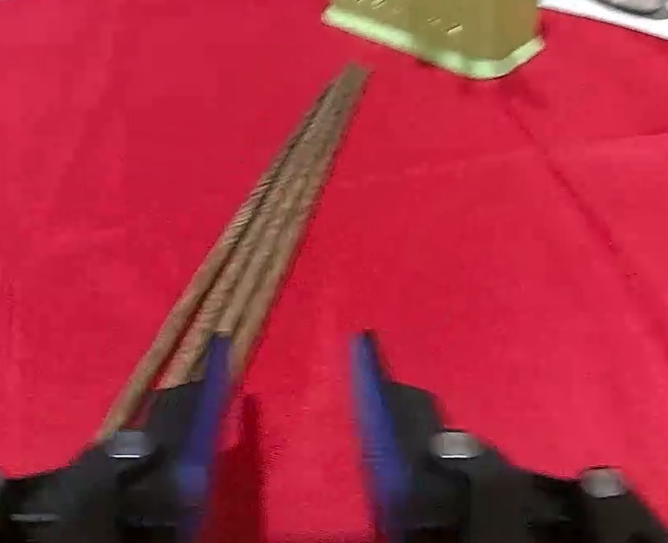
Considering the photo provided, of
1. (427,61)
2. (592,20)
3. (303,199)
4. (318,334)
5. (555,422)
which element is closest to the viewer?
(555,422)

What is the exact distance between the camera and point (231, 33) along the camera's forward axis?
1.035ft

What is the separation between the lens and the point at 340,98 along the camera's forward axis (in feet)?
0.826

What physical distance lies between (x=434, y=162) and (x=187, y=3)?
0.885 ft

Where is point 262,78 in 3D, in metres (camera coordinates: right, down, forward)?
(-0.041, -0.111, 0.274)

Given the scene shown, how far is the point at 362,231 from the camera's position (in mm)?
199

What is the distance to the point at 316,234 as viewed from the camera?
19.9 cm

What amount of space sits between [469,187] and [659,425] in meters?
0.126

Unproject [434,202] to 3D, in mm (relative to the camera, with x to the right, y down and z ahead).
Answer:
(42, -28, 207)

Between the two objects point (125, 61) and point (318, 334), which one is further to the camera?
point (125, 61)

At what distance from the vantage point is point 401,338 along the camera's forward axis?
0.169 m

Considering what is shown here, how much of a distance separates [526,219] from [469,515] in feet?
0.514

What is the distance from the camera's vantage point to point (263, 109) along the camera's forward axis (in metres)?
0.254

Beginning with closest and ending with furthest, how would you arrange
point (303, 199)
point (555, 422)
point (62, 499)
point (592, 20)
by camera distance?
point (62, 499) → point (555, 422) → point (303, 199) → point (592, 20)

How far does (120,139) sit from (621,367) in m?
0.255

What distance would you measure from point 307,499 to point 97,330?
9.9 cm

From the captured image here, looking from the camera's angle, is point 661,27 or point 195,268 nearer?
point 195,268

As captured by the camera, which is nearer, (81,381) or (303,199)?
(81,381)

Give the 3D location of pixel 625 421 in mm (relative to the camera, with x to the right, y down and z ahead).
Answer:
(98, 52, 144)

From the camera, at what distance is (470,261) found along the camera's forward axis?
0.188 meters

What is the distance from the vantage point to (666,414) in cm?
14.3

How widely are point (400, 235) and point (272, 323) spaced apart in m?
0.062

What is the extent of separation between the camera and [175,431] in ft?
0.267
